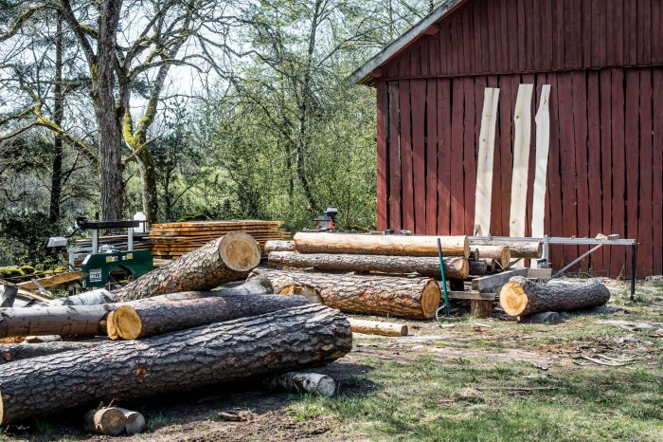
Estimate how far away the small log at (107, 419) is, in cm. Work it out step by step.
Edge pixels: (84, 421), (125, 421)
Real size ≈ 30.5 cm
Size in the image = 125 − 84 = 41 px
Focal length ≈ 740 px
Distance = focal length × real size / size in the image = 740 × 30.5 / 41 = 550.5 cm
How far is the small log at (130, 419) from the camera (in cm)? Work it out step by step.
Edge pixels: (117, 408), (143, 430)
Real size ≈ 25.7 cm
Size in the image = √((143 − 117)² + (430 − 408)²) = 34 px
Distance = focal length × real size / size in the image = 740 × 25.7 / 34 = 559.4 cm
